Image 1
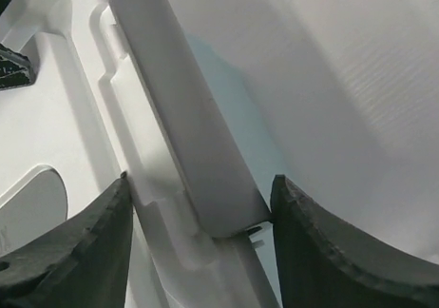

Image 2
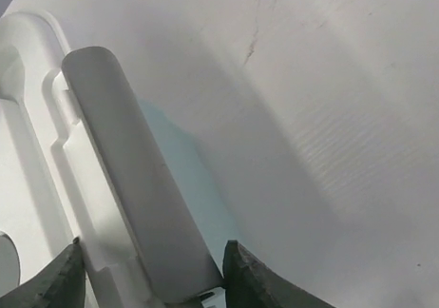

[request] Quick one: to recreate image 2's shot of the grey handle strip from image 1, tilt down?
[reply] No.
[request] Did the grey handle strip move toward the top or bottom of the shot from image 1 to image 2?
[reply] Bottom.
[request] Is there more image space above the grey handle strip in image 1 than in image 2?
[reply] No.
